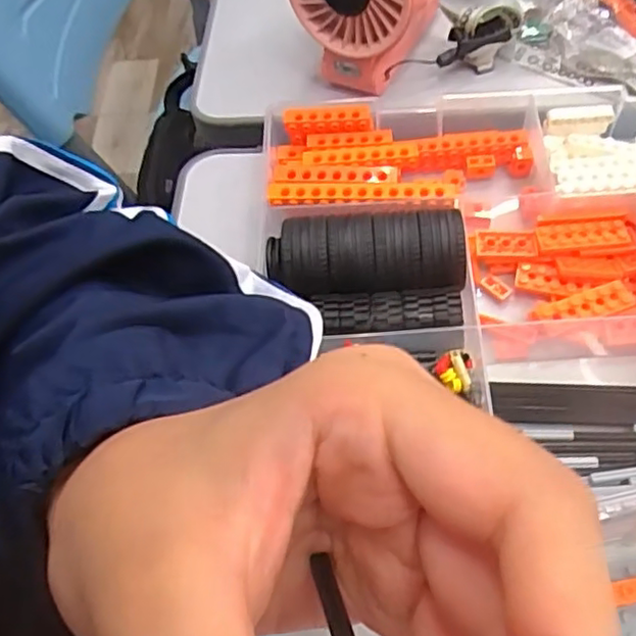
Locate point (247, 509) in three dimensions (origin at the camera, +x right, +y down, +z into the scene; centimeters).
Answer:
(-1.2, 3.3, 11.7)

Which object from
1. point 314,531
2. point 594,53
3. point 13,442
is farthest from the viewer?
point 594,53

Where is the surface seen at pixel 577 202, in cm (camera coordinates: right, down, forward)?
(13.4, -5.9, 31.9)

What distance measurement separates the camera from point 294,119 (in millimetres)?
361

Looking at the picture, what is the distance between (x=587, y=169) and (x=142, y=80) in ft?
3.780

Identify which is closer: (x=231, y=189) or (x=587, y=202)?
(x=587, y=202)

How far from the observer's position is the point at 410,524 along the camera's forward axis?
118mm

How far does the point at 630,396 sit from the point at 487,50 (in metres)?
0.241

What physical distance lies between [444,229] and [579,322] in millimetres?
80

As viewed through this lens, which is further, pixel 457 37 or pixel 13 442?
pixel 457 37

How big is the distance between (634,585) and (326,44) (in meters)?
0.330

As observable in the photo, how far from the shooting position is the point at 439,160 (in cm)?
36.1

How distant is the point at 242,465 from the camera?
0.122 meters

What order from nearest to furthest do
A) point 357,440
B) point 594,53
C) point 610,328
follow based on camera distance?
point 357,440 < point 610,328 < point 594,53

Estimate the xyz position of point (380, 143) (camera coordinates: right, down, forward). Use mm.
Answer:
(35, -96, 355)

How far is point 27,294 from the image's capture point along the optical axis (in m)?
0.264

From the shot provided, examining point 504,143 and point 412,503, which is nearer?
point 412,503

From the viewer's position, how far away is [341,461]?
4.53 inches

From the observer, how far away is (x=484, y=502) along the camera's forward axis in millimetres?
95

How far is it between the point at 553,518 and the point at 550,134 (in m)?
0.321

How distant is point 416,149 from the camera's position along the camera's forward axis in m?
0.356

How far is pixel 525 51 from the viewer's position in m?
0.413

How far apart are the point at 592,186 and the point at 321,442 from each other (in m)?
0.264
